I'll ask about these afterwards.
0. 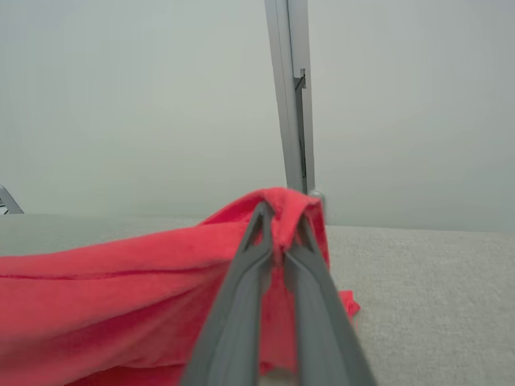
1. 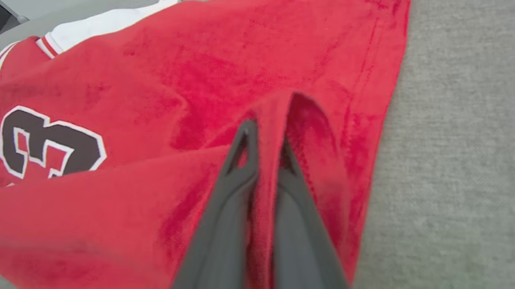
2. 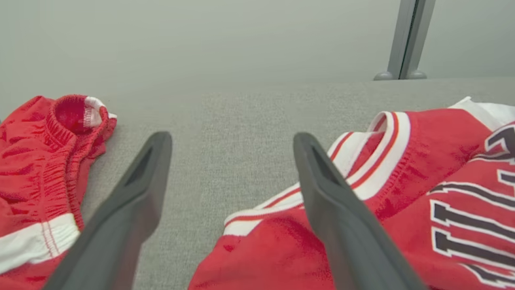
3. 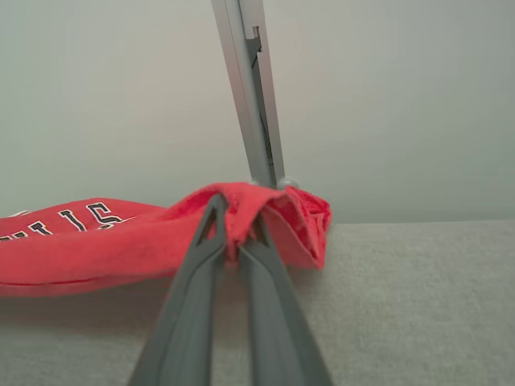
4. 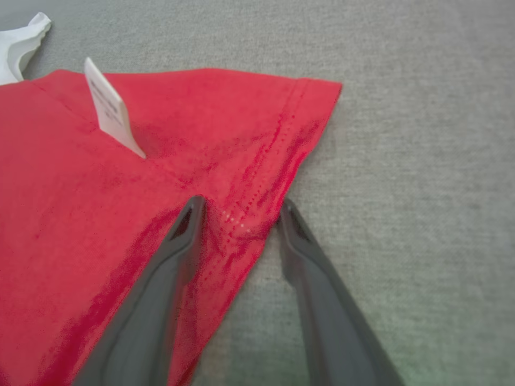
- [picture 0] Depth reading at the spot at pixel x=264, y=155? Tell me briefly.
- The camera is 61 centimeters from the spot at pixel x=264, y=155.
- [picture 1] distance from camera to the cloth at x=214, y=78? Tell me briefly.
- Roughly 16 centimeters.
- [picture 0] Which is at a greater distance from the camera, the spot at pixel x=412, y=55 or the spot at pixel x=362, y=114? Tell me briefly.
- The spot at pixel x=362, y=114, by depth.
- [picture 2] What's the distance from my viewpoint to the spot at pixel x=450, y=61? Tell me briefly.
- The spot at pixel x=450, y=61 sits about 68 centimeters away.
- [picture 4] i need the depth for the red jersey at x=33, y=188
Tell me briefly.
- Maybe 11 centimeters.
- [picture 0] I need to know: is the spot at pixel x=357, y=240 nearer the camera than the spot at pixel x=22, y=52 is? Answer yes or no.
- yes
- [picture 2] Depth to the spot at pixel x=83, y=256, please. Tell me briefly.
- About 7 centimeters from the camera.
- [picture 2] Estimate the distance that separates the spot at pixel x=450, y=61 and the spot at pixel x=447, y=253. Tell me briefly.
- About 63 centimeters apart.
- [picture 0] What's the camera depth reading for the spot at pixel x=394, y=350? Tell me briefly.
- 20 centimeters, roughly.
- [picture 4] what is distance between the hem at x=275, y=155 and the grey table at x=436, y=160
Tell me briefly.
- About 6 centimeters.
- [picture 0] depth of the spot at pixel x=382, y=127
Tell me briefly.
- Its depth is about 50 centimeters.
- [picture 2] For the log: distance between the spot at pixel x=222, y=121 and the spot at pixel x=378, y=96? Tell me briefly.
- I'd say 18 centimeters.
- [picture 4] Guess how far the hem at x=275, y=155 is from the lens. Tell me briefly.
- Maybe 10 centimeters.
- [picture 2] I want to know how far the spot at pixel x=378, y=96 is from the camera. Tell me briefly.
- Close to 37 centimeters.
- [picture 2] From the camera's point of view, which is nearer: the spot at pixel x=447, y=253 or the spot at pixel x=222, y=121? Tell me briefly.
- It's the spot at pixel x=447, y=253.
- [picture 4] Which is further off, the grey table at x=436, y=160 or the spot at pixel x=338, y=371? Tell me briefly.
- It would be the grey table at x=436, y=160.
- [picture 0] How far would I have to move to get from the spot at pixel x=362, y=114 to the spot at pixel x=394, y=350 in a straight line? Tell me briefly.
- My estimate is 41 centimeters.
